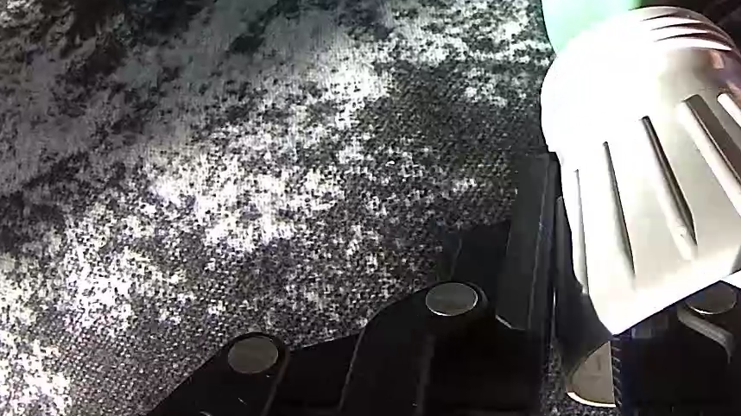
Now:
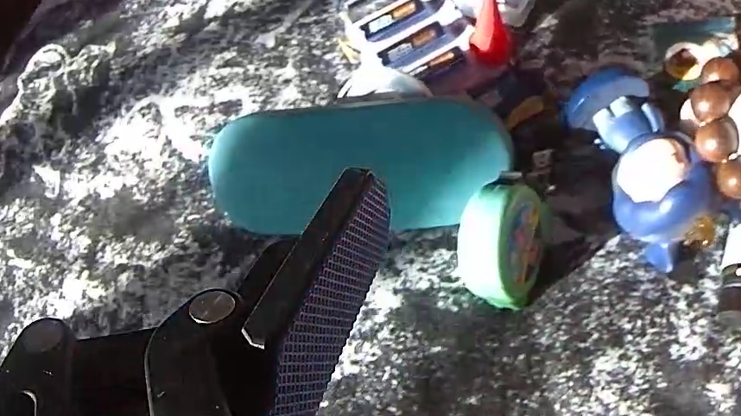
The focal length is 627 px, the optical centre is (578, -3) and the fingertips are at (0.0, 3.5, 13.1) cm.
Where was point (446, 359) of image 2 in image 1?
[486, 207]
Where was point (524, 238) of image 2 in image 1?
out of view
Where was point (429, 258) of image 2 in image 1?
[447, 8]
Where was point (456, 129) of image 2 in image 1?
out of view
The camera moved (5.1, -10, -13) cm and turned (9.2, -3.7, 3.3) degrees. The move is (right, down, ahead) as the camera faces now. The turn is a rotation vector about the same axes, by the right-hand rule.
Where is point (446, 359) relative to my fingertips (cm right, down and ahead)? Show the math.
In image 1: (486, 207)
Lens distortion: too large to triangulate
Estimated depth ≈ 24.3 cm
Right of the camera ≈ -5.9 cm
Down from the camera ≈ 16.2 cm
Offset = (right, down, depth) - fingertips = (-5.9, 16.2, 24.3) - (0.0, 3.5, 13.1) = (-5.9, 12.7, 11.2) cm
Between the fingers? no
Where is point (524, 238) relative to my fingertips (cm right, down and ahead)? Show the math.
In image 1: out of view, so can't triangulate
Estimated depth ≈ 26.2 cm
Right of the camera ≈ -2.4 cm
Down from the camera ≈ 10.7 cm
Offset = (right, down, depth) - fingertips = (-2.4, 10.7, 26.2) - (0.0, 3.5, 13.1) = (-2.4, 7.2, 13.1) cm
Between the fingers? no
